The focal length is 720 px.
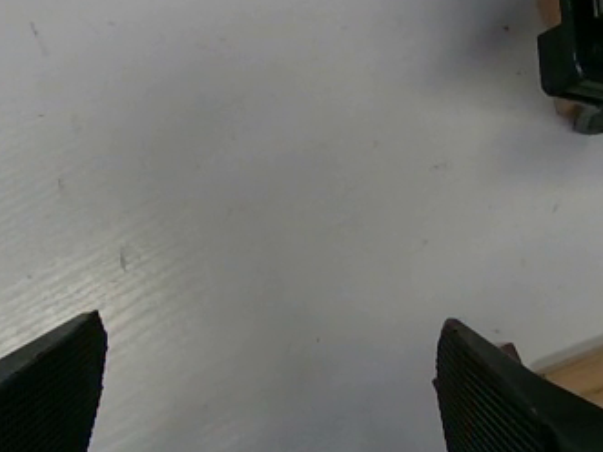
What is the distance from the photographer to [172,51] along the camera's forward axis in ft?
1.03

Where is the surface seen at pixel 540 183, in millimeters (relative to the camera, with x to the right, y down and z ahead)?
(109, -19, 327)

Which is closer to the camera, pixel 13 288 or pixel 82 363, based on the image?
pixel 82 363

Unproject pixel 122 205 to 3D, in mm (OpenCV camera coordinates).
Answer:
(-75, -9, 298)

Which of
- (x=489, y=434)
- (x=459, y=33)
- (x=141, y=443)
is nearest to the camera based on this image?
(x=489, y=434)

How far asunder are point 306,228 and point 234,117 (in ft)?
0.19

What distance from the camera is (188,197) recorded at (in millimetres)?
303

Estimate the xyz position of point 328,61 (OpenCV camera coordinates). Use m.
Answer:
(0.012, -0.074, 0.323)

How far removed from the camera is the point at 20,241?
0.29 metres

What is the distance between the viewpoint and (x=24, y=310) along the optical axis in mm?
285

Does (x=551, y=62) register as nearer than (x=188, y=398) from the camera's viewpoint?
Yes

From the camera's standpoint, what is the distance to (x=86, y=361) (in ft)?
0.45

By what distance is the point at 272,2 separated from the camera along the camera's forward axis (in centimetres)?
32.4

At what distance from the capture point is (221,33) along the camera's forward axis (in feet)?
1.04

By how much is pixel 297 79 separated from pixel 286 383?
0.13 metres

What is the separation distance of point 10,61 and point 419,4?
0.606 feet

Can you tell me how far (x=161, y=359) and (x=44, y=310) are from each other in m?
0.05

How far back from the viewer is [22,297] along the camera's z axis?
285 millimetres

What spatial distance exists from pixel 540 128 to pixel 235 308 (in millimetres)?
163

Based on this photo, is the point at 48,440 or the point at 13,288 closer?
the point at 48,440

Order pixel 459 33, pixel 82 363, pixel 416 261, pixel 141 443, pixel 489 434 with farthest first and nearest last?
pixel 459 33, pixel 416 261, pixel 141 443, pixel 82 363, pixel 489 434

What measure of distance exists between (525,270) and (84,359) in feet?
0.75

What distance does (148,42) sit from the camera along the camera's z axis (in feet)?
1.03
